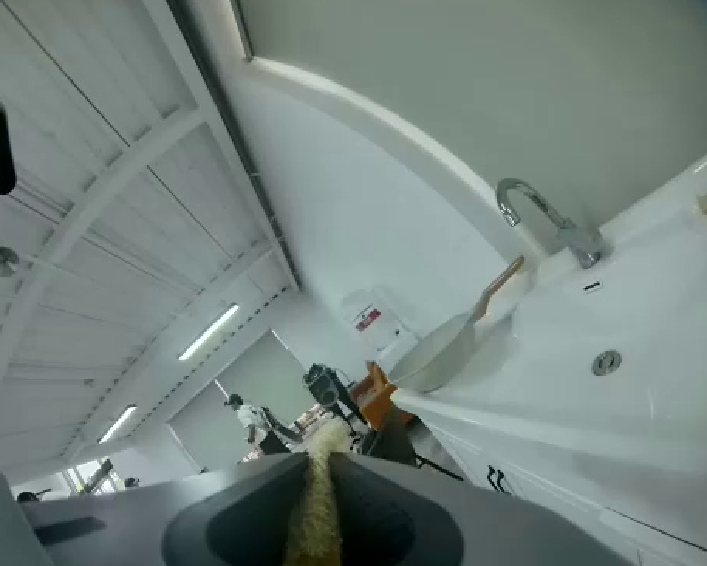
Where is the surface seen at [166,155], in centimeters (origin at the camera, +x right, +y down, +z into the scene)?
(-128.2, -99.8, 132.8)

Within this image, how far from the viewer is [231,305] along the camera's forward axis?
285.6cm

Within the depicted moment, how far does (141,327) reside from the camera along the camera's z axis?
6.811ft

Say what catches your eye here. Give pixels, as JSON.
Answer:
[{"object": "sponge", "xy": [311, 551]}]

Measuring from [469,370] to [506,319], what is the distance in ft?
0.666

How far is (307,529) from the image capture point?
0.063 metres

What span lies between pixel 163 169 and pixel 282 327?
3.324 meters

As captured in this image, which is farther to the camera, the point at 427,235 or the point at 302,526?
the point at 427,235

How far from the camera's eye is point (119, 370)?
206.6 centimetres

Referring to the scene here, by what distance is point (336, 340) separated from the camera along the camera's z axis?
4.106 m

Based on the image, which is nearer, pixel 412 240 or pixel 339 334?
pixel 412 240

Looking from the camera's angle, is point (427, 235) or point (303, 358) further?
point (303, 358)

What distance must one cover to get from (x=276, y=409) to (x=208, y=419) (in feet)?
4.672

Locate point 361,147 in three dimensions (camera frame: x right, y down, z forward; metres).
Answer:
(0.039, -0.526, 0.886)

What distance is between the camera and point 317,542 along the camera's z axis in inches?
2.33

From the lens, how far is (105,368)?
1.825 m

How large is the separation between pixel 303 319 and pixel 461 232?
12.494 feet

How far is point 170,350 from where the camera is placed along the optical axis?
8.666 feet
